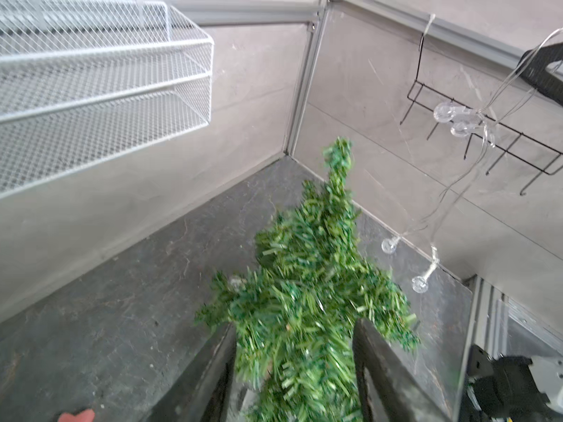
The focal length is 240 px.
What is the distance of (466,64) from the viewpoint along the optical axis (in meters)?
0.48

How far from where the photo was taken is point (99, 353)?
0.43m

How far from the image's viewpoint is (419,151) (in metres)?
0.62

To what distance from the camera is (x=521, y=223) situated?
54.6 cm

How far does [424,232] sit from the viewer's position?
0.73 metres

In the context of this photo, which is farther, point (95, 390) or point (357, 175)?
point (357, 175)

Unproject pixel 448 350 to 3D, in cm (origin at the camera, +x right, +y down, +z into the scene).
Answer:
(38.5, 29.9, 53.2)

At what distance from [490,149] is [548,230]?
0.23 metres

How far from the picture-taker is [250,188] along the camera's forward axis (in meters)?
0.73

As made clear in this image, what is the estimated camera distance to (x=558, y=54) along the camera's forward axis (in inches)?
5.36

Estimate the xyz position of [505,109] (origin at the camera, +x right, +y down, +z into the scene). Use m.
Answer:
(0.480, -0.203, 0.469)

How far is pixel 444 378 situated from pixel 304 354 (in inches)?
19.43

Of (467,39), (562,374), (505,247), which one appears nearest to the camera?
(562,374)

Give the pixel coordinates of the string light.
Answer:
[443, 111]

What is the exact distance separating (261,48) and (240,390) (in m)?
0.67

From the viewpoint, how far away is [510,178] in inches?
20.39

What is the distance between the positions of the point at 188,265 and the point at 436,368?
0.58 m

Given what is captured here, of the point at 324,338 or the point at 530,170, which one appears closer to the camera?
the point at 324,338
